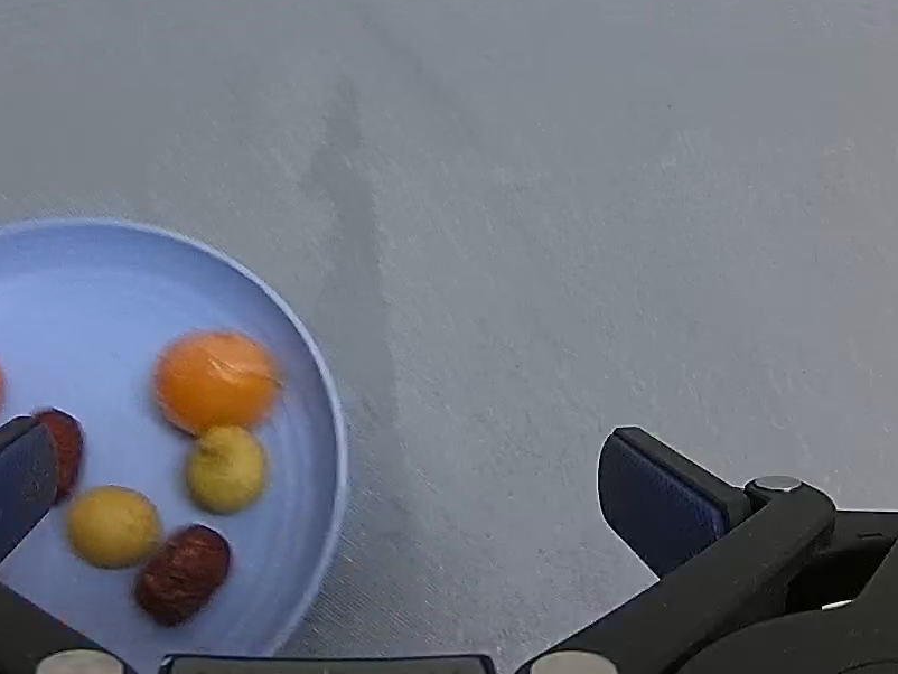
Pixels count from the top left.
Do you think the yellow fruit at pixel [226, 465] is too wide for the gripper fingers if they open to 1 centimetre? Reply YES or NO.
Answer: YES
Which way across the photo must the yellow fruit at pixel [226, 465] be dragged so that it reaches the light blue plate at pixel [77, 303]? Answer right or left.
Answer: left
What vertical direction in the picture is the yellow fruit at pixel [226, 465] from the light blue plate at pixel [77, 303], up or down?
Answer: down
